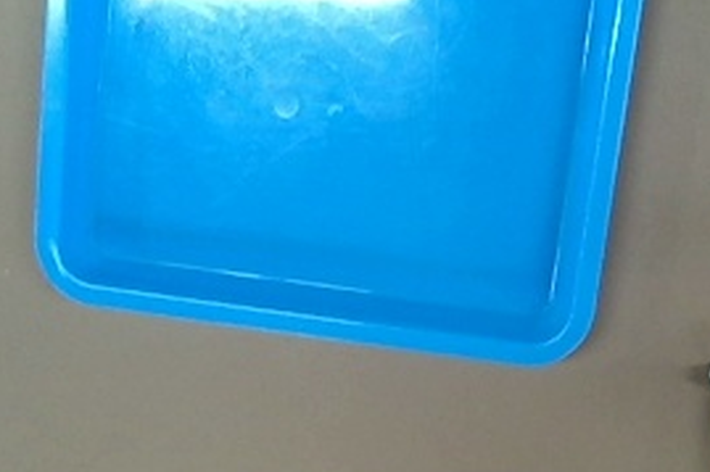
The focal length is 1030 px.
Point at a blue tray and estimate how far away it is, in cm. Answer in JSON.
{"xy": [339, 88], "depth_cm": 60.4}
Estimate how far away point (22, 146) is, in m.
0.62
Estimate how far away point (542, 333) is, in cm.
60.1
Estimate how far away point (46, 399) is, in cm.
65.1
